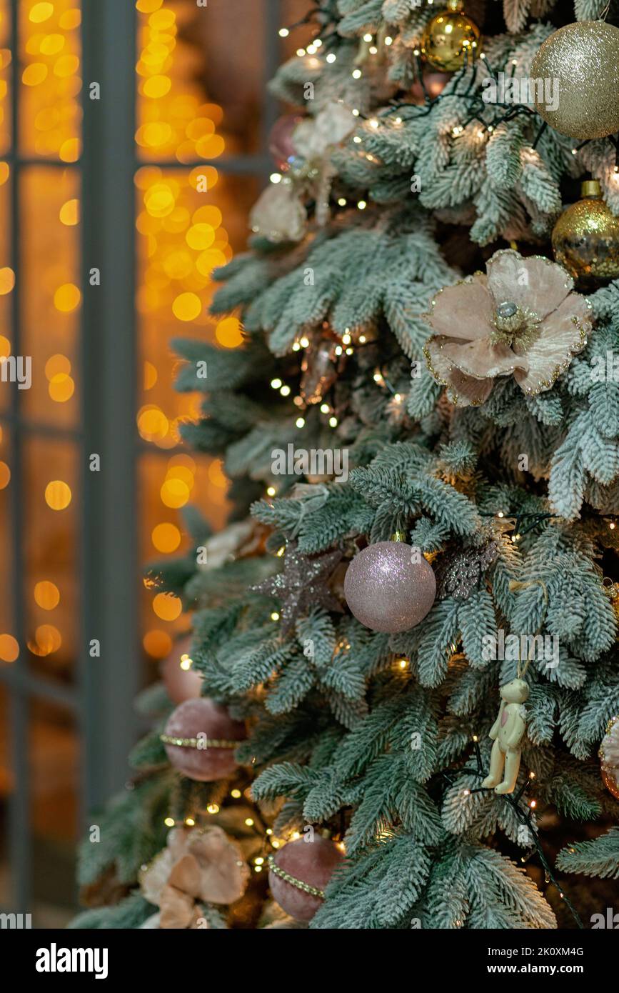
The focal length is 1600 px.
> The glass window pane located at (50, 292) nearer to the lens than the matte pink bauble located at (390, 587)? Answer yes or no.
no
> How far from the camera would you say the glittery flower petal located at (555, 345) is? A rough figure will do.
roughly 1.3m
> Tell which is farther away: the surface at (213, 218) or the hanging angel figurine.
the surface at (213, 218)
